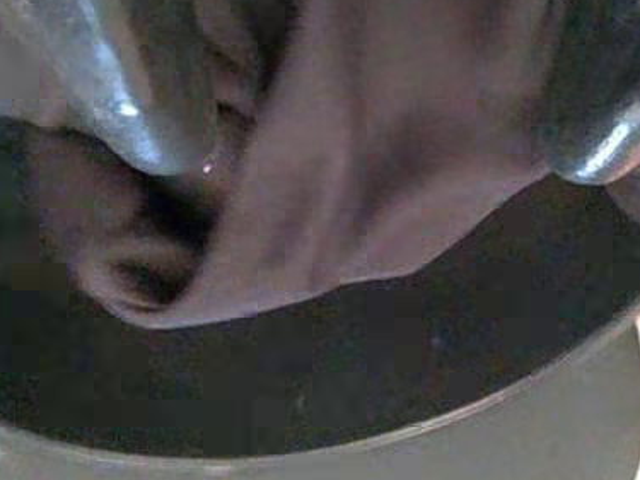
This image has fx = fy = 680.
Give the range difference of point x=557, y=151 relative to point x=52, y=9. (in centimeters) Reply in plain English.

Approximately 3.6 cm.

What distance separates point x=154, y=87 from point x=582, y=99? (in centimeters) Reply in plain English.

Around 5.4 cm, point to point.

Q: distance between point x=52, y=9 and point x=557, y=151? (in centimeters) Reply in plain English.

About 7.1 cm.

From this vantage point, how far off is point x=87, y=84? (in centimeters) Reply in plain English.

7.2 cm, roughly.

